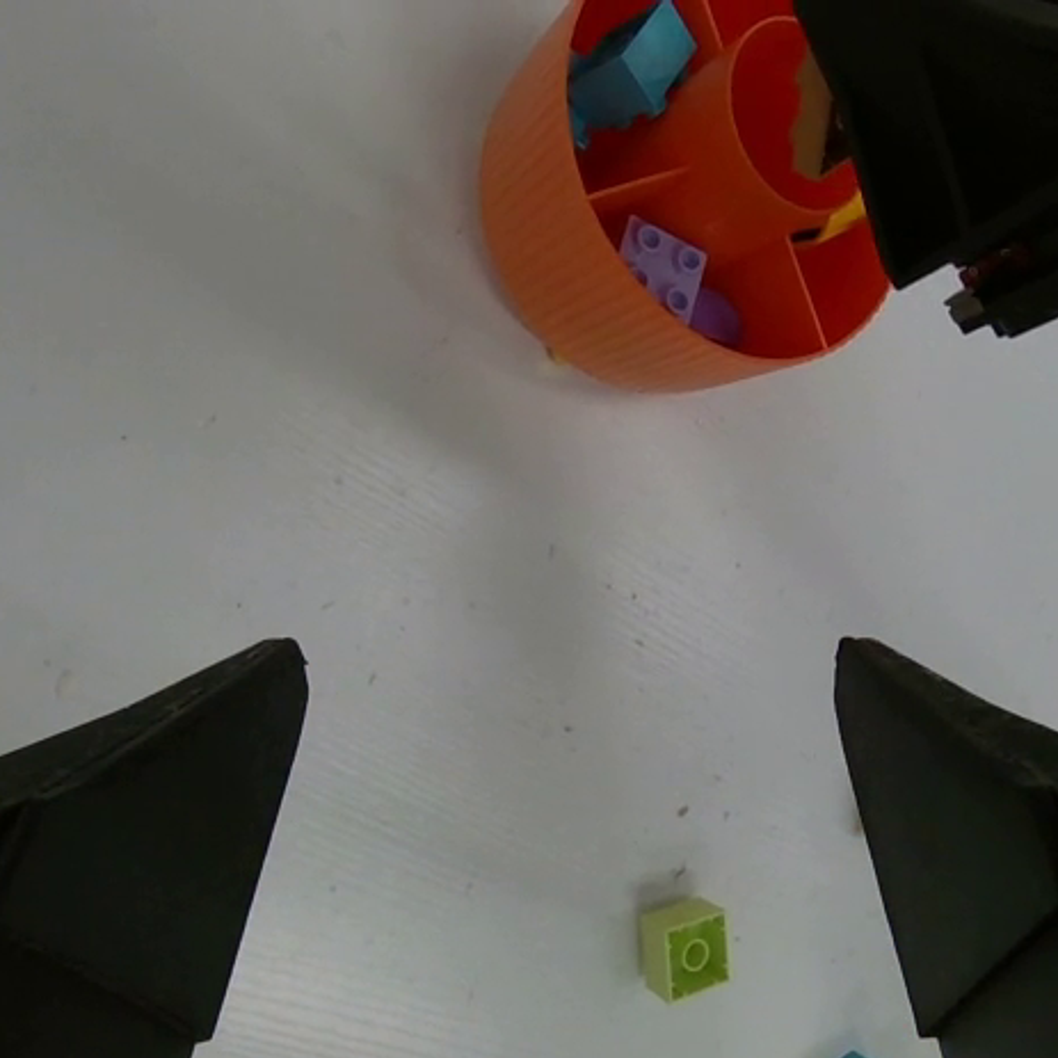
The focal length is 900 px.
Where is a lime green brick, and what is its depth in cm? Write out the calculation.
Pixel: (686, 942)
Edges: (680, 904), (688, 995)
Size in pixels = sqrt((688 - 680)^2 + (995 - 904)^2) = 91 px
True size: about 3.7 cm
Distance from the camera = focal length * true size / size in pixels = 900 * 3.7 / 91 = 36.6 cm
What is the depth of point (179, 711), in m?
0.110
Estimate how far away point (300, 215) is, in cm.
31.9
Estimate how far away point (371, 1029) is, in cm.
32.6
